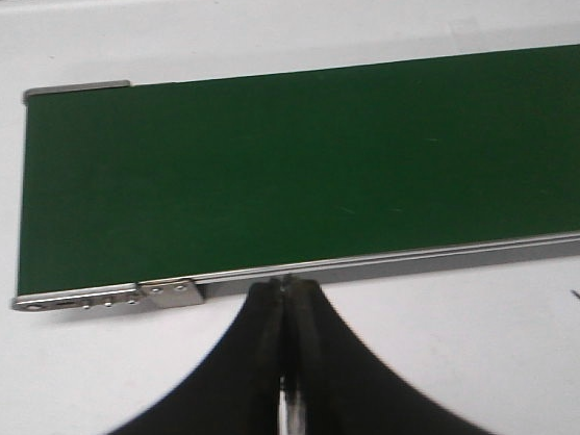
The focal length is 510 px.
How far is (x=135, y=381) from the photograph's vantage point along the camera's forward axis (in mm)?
371

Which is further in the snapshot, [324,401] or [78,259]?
[78,259]

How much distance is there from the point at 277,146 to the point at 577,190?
207 mm

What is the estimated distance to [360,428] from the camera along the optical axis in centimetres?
6.3

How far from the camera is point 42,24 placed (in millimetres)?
475

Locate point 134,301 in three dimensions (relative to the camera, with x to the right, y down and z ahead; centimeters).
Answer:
(-10.0, 5.4, 33.0)

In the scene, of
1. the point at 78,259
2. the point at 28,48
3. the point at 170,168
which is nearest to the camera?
the point at 78,259

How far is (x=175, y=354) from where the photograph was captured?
0.378m

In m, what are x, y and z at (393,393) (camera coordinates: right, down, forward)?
(0.014, 0.024, 0.072)

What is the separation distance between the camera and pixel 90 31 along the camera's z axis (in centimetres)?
47.5

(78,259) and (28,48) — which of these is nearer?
(78,259)

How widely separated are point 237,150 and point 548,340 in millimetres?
268

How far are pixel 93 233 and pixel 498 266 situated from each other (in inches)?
11.91

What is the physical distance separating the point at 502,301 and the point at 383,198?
0.437ft

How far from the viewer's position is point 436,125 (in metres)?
0.370

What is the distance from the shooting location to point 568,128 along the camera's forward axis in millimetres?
371

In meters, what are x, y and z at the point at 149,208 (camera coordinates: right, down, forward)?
(-0.095, -0.006, 0.344)

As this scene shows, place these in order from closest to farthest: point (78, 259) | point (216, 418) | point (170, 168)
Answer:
point (216, 418) → point (78, 259) → point (170, 168)

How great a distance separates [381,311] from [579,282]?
15.6 cm

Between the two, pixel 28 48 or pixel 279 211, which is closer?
pixel 279 211

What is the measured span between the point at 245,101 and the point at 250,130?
0.081 ft

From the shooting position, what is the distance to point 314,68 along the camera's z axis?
0.468 metres

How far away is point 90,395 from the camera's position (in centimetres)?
36.6
